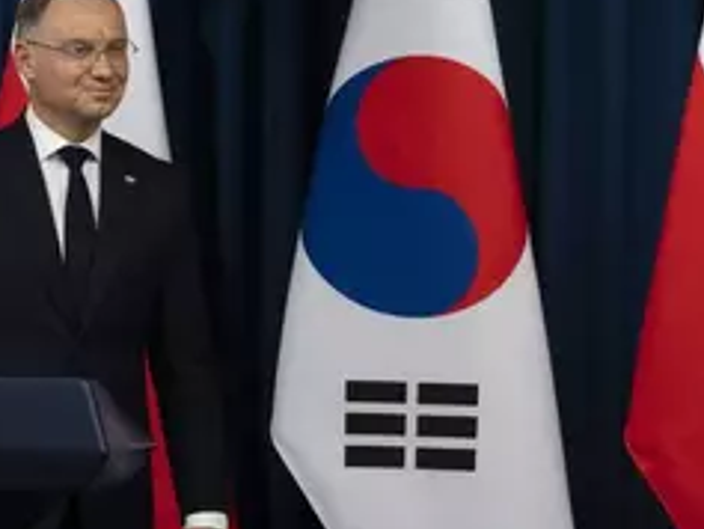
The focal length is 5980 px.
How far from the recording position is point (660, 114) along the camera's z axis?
443 inches

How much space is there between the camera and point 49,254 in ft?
30.1

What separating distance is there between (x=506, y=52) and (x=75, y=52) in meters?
2.11

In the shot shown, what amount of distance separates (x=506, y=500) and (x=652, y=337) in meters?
0.39

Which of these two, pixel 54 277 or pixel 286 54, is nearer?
pixel 54 277

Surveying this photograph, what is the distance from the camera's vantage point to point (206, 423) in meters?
9.28

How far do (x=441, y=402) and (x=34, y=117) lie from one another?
1.51 meters

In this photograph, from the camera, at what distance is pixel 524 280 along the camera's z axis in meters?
10.8

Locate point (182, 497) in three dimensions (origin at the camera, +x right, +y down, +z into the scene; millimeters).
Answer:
(-264, 363, 9330)

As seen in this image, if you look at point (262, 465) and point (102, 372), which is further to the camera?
point (262, 465)

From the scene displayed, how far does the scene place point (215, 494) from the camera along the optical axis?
9.31m

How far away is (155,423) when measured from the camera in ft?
34.3

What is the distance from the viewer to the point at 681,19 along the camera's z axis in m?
11.2

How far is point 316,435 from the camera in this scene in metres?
10.7

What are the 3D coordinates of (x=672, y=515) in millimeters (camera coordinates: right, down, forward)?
(571, 447, 10636)

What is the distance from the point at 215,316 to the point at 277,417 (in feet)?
1.60

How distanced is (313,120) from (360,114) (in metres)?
0.50

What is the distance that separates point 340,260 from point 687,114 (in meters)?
0.68

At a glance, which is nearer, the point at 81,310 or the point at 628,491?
the point at 81,310

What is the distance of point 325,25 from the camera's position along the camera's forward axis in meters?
11.4

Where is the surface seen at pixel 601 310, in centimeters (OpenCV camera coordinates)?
(47, 9, 1124)
